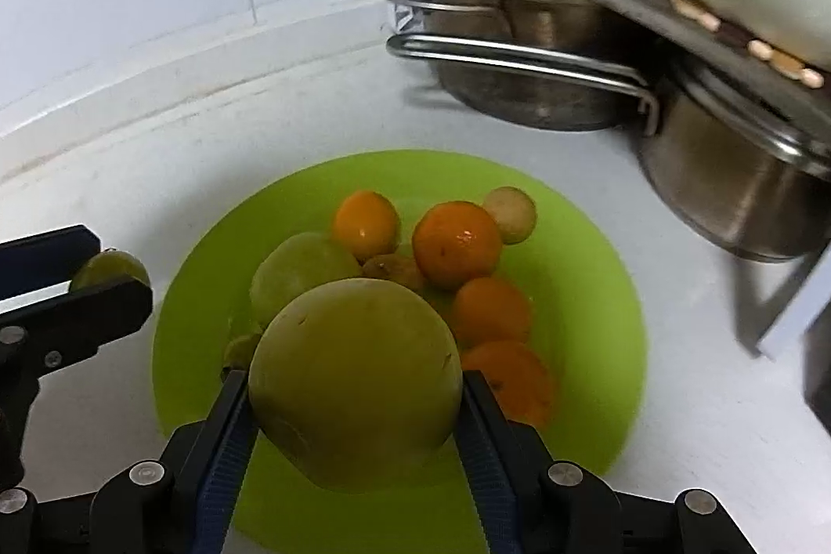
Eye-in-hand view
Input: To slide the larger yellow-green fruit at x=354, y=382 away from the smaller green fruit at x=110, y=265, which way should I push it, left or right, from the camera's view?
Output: right
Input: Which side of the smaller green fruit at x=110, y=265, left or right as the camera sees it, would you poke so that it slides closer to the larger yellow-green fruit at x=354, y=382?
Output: left
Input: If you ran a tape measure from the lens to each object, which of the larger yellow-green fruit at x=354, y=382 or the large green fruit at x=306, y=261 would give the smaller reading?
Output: the larger yellow-green fruit
